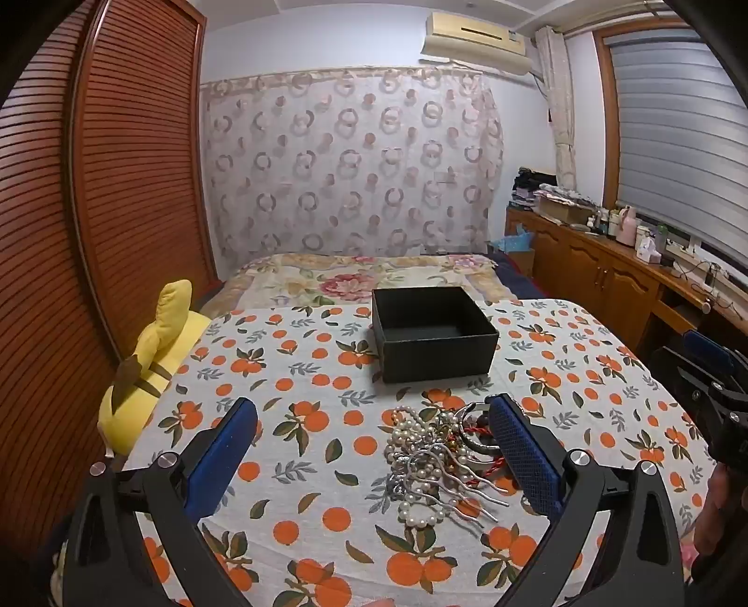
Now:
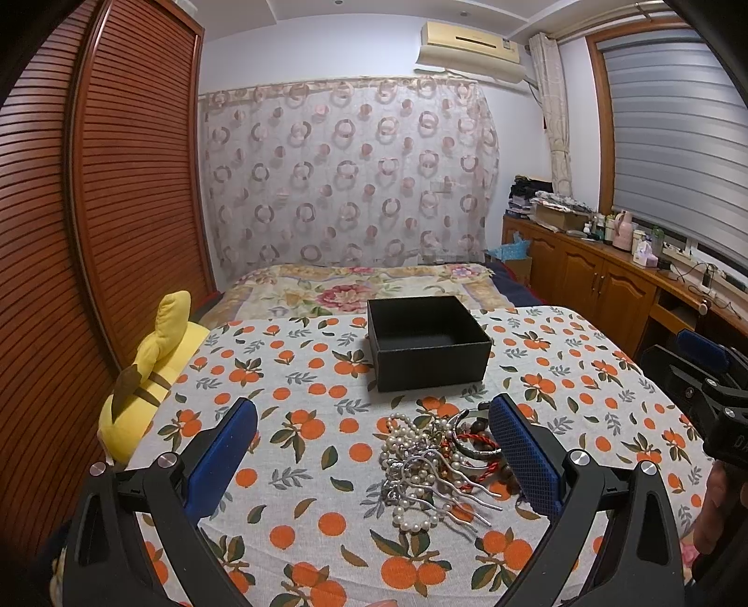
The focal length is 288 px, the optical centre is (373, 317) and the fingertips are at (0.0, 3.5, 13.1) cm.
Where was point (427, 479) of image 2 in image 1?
[433, 474]
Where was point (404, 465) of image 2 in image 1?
[410, 459]
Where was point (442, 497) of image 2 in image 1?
[448, 492]
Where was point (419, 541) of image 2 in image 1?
[425, 537]
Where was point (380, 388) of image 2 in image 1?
[385, 380]
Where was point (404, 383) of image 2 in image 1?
[410, 374]
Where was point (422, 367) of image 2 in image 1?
[429, 359]
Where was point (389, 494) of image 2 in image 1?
[395, 488]
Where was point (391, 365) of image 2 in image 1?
[397, 356]
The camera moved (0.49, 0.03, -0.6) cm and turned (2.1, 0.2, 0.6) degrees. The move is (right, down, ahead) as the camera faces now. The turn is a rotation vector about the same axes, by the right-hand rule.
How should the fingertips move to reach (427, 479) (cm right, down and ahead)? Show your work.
Same point in image 1: (433, 474)
Lens distortion: too large to triangulate
Estimated depth ~ 20.9 cm
Right of the camera ~ 4.5 cm
Down from the camera ~ 13.4 cm
Offset = (right, down, depth) - fingertips = (4.5, 13.4, 20.9) - (0.0, 3.5, 13.1) = (4.5, 9.9, 7.8) cm
Between the fingers? no
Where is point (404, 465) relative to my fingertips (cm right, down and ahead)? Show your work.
Same point in image 1: (410, 459)
Lens distortion: too large to triangulate
Estimated depth ~ 20.8 cm
Right of the camera ~ 2.5 cm
Down from the camera ~ 11.8 cm
Offset = (right, down, depth) - fingertips = (2.5, 11.8, 20.8) - (0.0, 3.5, 13.1) = (2.5, 8.3, 7.7) cm
Between the fingers? no
